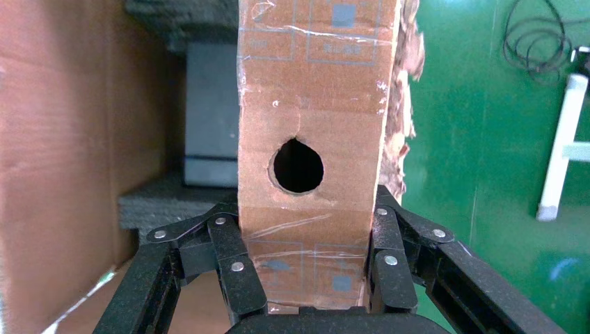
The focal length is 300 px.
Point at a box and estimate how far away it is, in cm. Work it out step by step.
Pixel: (316, 44)
Opposite edges: (238, 155), (380, 155)
Apparent size = 380 - 238 = 142 px
Physical size ≈ 4.8 cm
Distance = focal length · physical size / apparent size = 300 · 4.8 / 142 = 10.1 cm
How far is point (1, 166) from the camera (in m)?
0.22
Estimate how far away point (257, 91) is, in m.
0.10
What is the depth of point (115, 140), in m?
0.34
